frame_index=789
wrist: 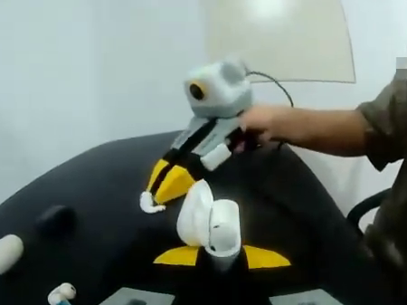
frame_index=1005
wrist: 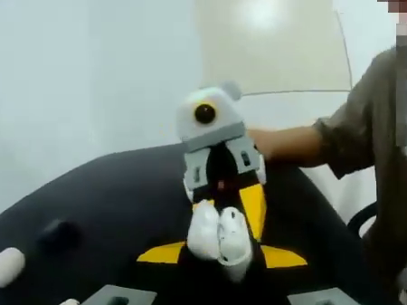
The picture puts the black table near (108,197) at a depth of 297 mm.
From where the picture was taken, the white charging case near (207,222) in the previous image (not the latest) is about 101 mm away.
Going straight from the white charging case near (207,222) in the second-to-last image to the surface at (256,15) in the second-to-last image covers 731 mm.
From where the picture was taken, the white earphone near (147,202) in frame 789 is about 205 mm away.
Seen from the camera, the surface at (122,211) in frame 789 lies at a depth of 205 mm.
